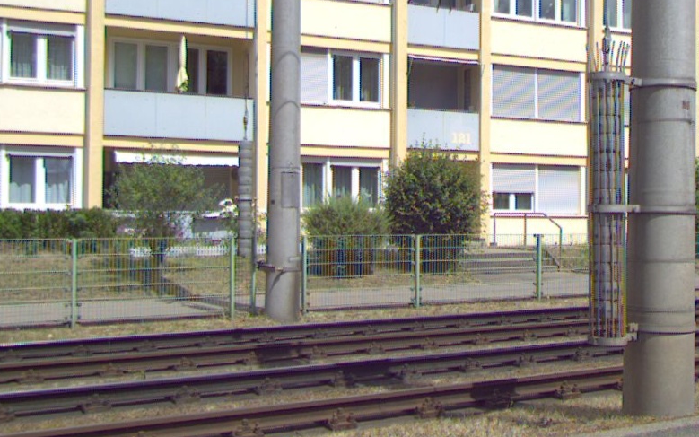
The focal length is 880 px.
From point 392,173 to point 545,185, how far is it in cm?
799

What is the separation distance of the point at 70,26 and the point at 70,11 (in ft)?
1.06

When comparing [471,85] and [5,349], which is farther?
[471,85]

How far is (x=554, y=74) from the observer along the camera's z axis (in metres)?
24.9

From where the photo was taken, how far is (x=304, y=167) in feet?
73.8

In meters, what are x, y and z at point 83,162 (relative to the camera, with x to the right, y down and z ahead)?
(-5.85, -1.18, 19.92)

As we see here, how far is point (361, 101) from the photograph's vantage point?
22.6m

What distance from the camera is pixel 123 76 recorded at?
70.7 ft

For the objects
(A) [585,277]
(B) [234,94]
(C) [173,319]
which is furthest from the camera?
(B) [234,94]

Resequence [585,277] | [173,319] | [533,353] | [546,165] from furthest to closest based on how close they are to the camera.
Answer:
[546,165], [173,319], [533,353], [585,277]

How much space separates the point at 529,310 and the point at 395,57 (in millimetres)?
10940

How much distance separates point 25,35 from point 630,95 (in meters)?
16.9

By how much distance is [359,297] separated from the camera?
1381cm

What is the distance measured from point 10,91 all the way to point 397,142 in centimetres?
917

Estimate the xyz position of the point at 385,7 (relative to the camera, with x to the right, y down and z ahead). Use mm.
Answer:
(950, -5282, 22835)

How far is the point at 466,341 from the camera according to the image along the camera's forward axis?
10.5 meters

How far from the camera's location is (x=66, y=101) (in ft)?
65.5

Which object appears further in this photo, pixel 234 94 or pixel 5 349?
pixel 234 94

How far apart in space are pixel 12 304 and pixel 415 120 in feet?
41.2

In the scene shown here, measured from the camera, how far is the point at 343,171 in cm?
2292

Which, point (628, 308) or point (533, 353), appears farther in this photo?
point (533, 353)

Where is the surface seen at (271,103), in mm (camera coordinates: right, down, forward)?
(-1102, -1593, 12755)

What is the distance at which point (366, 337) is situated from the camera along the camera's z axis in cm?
1037
